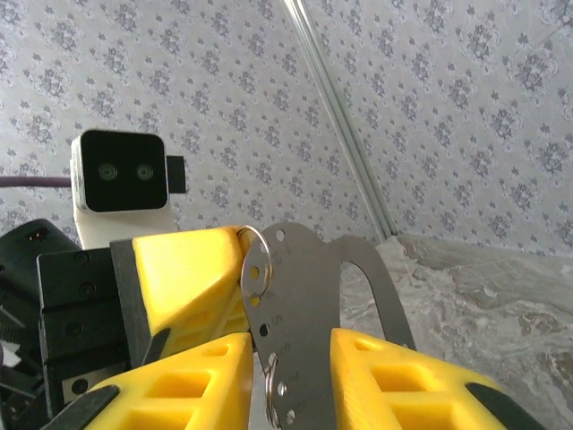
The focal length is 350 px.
Depth comparison between point (158, 102) and point (354, 205): which is farther?
[1] point (354, 205)
[2] point (158, 102)

1

Estimate the distance from the camera to point (292, 184).
[1] 7370 mm
[2] 1729 mm
[3] 837 mm
[4] 3570 mm

3

Report the point-to-point distance between point (354, 205) and point (158, 102).
[1] 525 mm
[2] 361 mm

1

For this image, determine the depth of point (46, 238).
[1] 221 mm
[2] 137 mm
[3] 84 mm
[4] 358 mm

1

How far off is point (418, 81) from whoever took this picture?
[1] 297 mm
[2] 649 mm
[3] 201 mm
[4] 439 mm

2

